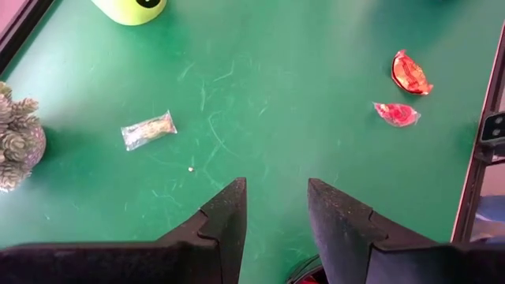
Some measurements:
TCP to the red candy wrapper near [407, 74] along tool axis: 0.301m
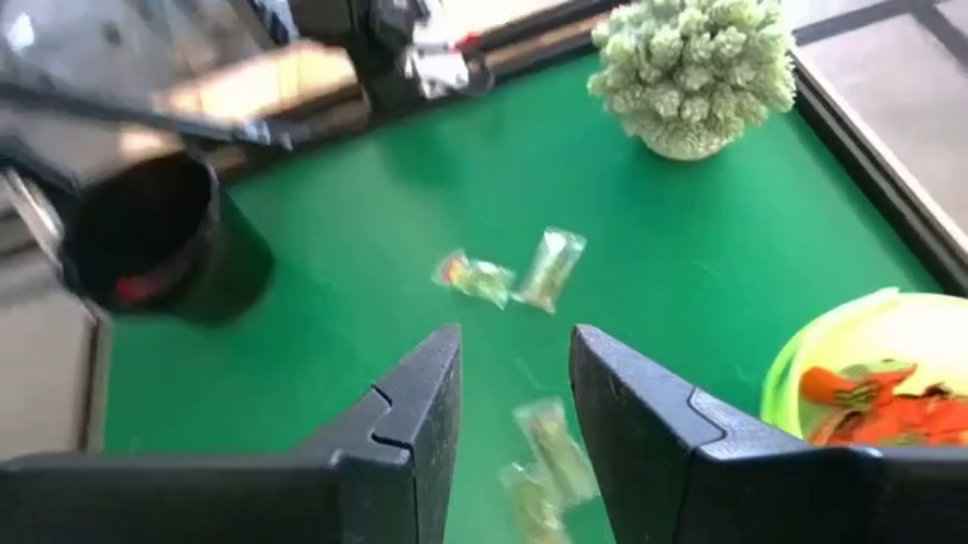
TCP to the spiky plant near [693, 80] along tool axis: 0.282m
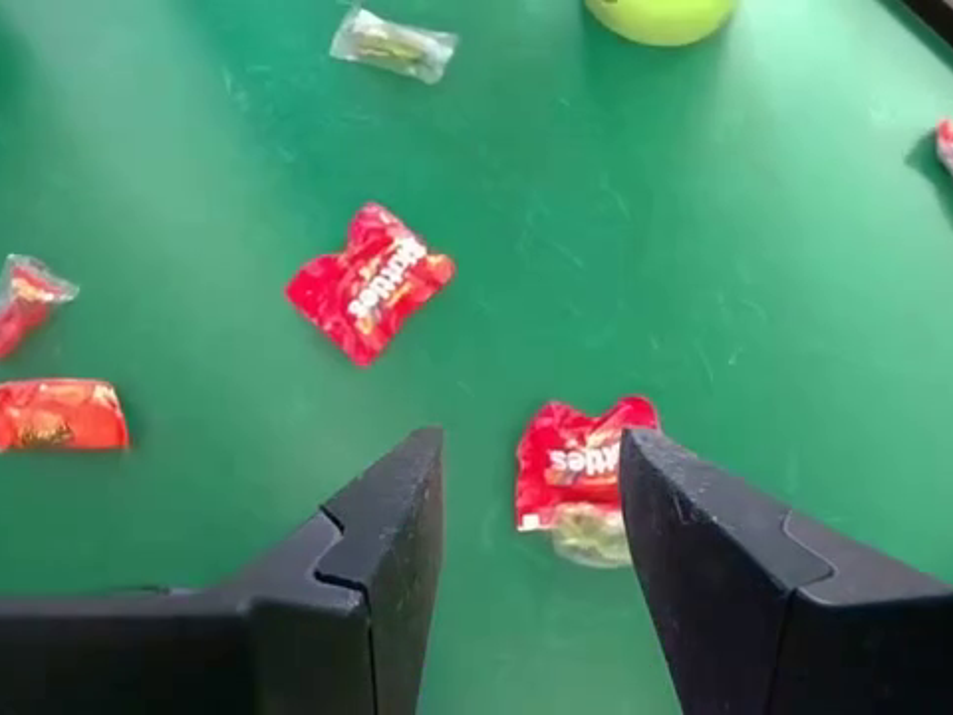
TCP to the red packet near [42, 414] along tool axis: 0.215m
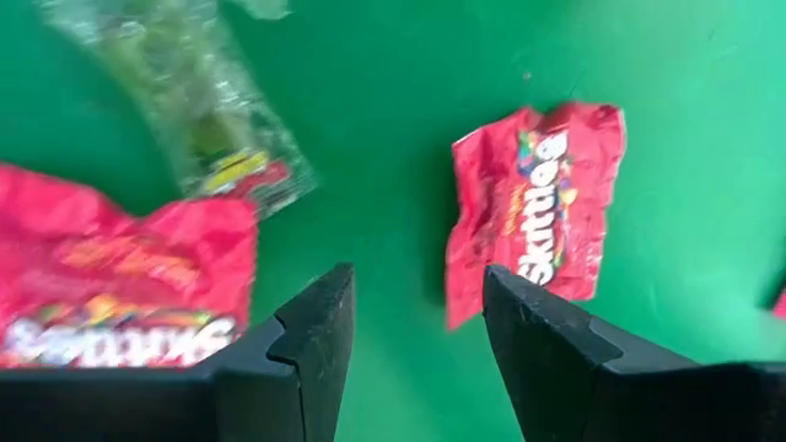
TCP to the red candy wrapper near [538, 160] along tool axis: 0.041m
